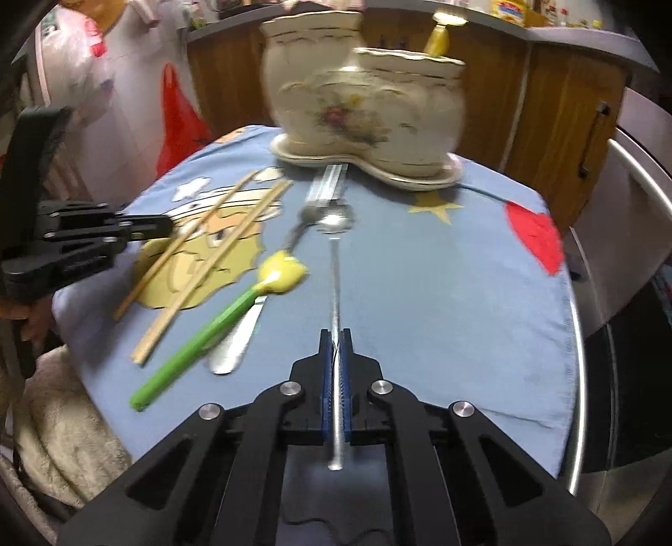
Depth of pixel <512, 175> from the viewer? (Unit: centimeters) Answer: 59.6cm.
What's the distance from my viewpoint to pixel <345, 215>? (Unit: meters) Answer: 0.191m.
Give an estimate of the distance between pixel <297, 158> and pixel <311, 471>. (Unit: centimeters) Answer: 22.5cm.
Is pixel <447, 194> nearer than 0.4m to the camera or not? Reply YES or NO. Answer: YES.
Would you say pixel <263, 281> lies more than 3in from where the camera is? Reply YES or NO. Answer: YES.
